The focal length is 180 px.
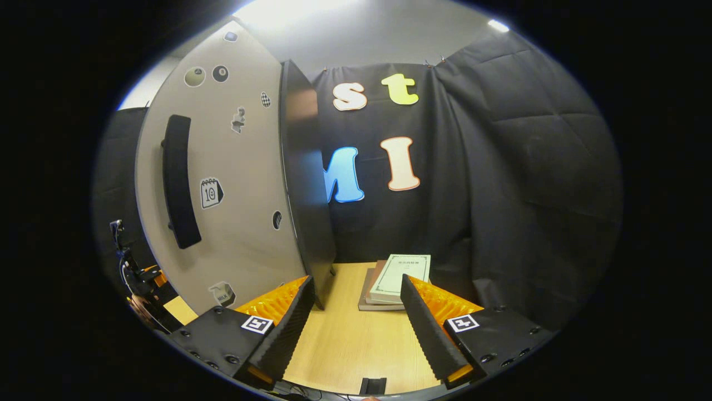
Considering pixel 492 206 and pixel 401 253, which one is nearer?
pixel 492 206

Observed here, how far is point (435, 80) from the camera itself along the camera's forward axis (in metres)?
0.68

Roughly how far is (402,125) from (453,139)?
0.872 ft

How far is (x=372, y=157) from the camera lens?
2.698 feet

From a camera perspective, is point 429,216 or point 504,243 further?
point 429,216

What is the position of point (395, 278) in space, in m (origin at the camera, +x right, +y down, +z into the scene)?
(0.127, 0.273, 0.514)

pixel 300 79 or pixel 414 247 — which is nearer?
pixel 300 79

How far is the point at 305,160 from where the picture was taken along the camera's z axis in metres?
0.49

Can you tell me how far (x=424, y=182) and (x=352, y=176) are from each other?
35.3 centimetres

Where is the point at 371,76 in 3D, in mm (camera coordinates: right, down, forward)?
(88, -864, 781)

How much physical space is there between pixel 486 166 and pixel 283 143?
29.67 inches

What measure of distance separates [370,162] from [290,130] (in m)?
0.49

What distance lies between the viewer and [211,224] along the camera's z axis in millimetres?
164

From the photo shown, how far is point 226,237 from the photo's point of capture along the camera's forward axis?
0.19m

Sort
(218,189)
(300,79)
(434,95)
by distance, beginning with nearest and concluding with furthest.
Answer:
1. (218,189)
2. (300,79)
3. (434,95)

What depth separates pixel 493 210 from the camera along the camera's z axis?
1.910 feet

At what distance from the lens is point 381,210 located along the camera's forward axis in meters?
0.84

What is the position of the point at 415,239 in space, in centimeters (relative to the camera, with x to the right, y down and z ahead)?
(29.8, 19.8, 83.2)

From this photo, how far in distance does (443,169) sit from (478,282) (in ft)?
2.11

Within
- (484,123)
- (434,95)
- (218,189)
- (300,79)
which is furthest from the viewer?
(434,95)

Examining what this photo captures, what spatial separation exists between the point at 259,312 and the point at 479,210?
0.81m

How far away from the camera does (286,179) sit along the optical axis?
0.40m

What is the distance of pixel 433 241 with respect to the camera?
81.2 cm
